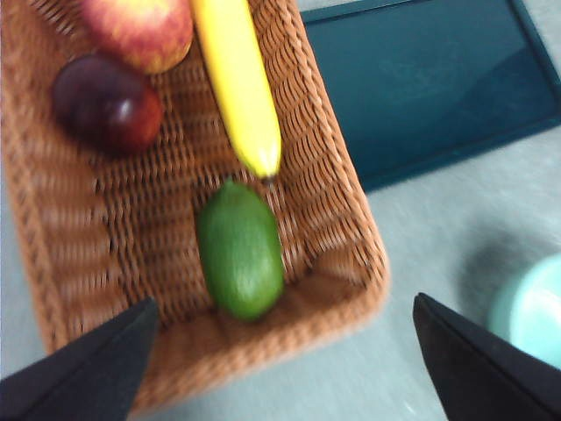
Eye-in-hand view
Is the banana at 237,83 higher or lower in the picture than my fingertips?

Higher

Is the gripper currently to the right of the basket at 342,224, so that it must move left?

No

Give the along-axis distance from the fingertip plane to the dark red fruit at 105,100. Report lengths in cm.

Roughly 13.1 cm

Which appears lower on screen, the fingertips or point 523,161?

The fingertips

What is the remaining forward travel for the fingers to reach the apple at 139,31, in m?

Roughly 0.158 m

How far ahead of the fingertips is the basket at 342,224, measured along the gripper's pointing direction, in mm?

Roughly 135 mm

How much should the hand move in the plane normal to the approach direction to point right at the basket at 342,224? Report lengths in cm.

Right: 3.5 cm, down: 2.8 cm

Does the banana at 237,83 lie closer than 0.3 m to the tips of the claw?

Yes

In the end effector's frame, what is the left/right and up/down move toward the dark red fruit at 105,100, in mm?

Left: 104 mm, up: 50 mm

